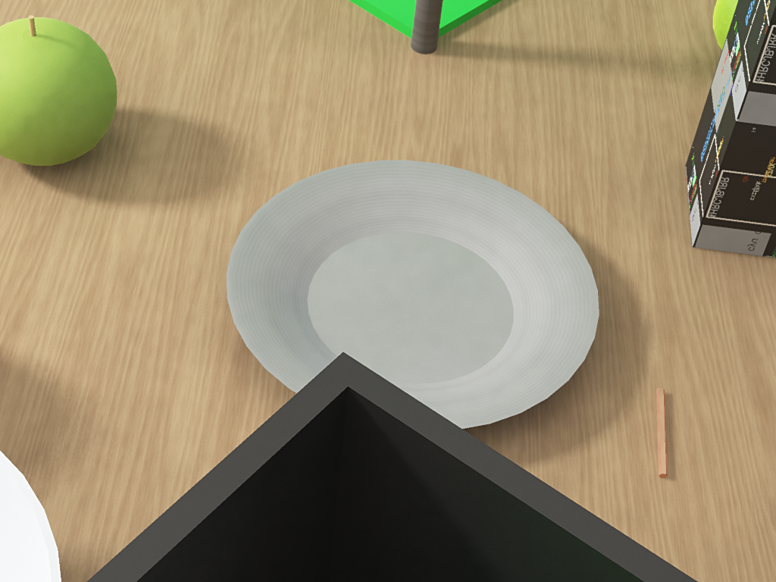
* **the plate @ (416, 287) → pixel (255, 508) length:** 28 cm
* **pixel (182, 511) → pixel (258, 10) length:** 49 cm
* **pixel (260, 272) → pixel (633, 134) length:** 23 cm
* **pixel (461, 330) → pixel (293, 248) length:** 9 cm
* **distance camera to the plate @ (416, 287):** 62 cm
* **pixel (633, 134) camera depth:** 72 cm
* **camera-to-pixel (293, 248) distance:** 62 cm
